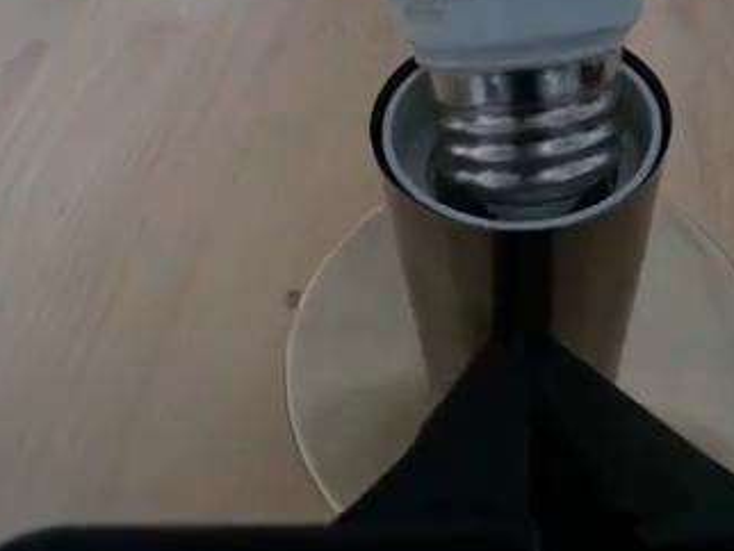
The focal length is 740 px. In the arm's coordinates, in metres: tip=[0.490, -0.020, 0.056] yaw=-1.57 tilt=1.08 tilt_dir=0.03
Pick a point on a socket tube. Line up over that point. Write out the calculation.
Socket tube: pixel (520, 310)
Spot straight below the gripper: (525, 364)
Error right in the image ≈ 0.000 m
Error up in the image ≈ 0.000 m
Image right, in the arm's axes = (cos(yaw), sin(yaw)) = (cos(-1.57), sin(-1.57)) = (0.001, -1.000)
Image up, in the arm's axes = (-sin(yaw), cos(yaw)) = (1.000, 0.001)
Move = error right * image right + error up * image up = 0.000 * (0.001, -1.000) + 0.000 * (1.000, 0.001) = (0.000, 0.000) m
New position = tip + move = (0.490, -0.020) + (0.000, 0.000) = (0.490, -0.020) m
Distance to move = sqrt(0.000^2 + 0.000^2) = 0.000 m
Lined up to begin with (within 0.02 m)? 0.000 < 0.02, so yes
